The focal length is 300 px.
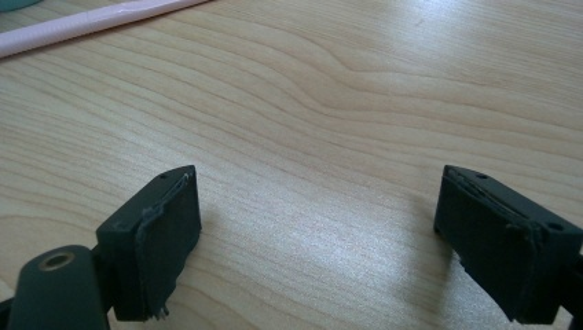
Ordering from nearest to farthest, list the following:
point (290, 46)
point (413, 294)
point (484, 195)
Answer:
point (484, 195), point (413, 294), point (290, 46)

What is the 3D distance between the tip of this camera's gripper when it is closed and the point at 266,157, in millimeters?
21

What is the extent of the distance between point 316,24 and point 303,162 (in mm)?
82

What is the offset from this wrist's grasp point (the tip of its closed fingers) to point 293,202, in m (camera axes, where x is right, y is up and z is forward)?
(-0.008, -0.007, -0.005)

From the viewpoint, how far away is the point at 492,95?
0.131 m

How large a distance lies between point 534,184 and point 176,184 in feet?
0.409

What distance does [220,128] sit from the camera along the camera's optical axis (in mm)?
123

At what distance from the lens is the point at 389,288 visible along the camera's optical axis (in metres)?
0.094

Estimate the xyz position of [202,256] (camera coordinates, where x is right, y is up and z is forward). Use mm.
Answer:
(-29, -30, 99)

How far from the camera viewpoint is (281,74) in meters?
0.137

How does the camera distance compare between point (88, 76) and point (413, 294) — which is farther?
point (88, 76)

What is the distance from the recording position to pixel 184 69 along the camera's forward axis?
0.458ft

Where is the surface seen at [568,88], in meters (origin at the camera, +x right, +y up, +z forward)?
(0.124, 0.034, 0.133)

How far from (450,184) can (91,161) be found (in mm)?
127

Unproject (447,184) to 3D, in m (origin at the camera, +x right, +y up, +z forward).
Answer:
(0.043, -0.006, 0.082)

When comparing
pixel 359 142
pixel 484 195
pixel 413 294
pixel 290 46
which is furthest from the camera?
pixel 290 46

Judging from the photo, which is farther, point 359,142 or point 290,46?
point 290,46

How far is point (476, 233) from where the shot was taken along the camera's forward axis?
7.3 centimetres

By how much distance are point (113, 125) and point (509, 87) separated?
0.570ft

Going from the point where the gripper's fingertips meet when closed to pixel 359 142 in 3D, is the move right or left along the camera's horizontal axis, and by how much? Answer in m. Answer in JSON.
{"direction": "right", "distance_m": 0.019}

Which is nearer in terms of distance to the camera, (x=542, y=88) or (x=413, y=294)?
(x=413, y=294)

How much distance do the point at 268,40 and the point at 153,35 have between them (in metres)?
0.059

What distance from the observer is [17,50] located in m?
0.144

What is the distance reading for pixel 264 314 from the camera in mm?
91

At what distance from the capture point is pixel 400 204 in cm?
10.7

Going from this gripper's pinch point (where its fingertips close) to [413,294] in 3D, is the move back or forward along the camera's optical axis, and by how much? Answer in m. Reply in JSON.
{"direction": "back", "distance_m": 0.019}

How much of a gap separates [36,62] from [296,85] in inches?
4.95
